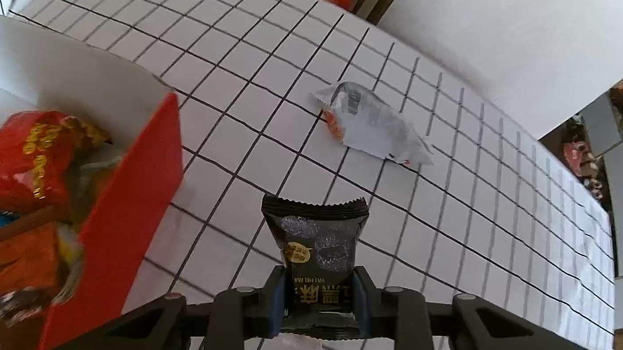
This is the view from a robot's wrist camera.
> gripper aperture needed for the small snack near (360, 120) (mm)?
Maybe 51 millimetres.
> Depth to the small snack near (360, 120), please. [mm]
About 305 millimetres from the camera.
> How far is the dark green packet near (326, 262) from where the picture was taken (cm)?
Somewhere near 13.5 centimetres.
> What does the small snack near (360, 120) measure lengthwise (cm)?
About 12.0 centimetres, I think.
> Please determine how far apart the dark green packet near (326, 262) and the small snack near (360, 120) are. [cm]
20.0 centimetres or so.
